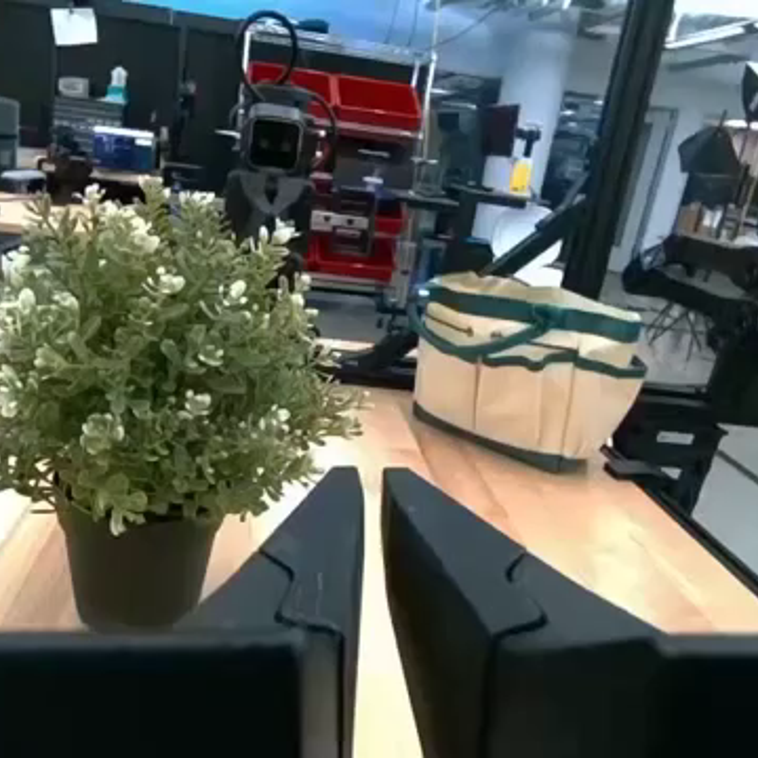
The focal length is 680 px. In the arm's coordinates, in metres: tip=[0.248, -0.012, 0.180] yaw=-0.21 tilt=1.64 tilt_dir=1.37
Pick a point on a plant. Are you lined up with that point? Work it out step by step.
Plant: pixel (142, 403)
Where the gripper would land, going straight down: below the picture
Error right in the picture ≈ -0.069 m
Error up in the picture ≈ 0.141 m
Picture right, in the arm's axes = (cos(yaw), sin(yaw)) = (cos(-0.21), sin(-0.21)) = (0.978, -0.208)
Picture up, in the arm's axes = (-sin(yaw), cos(yaw)) = (0.208, 0.978)
Move = error right * picture right + error up * picture up = -0.069 * (0.978, -0.208) + 0.141 * (0.208, 0.978) = (-0.038, 0.152) m
Goal = tip + move = (0.248, -0.012) + (-0.038, 0.152) = (0.210, 0.140) m
Length of the move = sqrt((-0.038)^2 + 0.152^2) = 0.157 m
Lined up (within 0.02 m)? 0.157 >= 0.02, so no
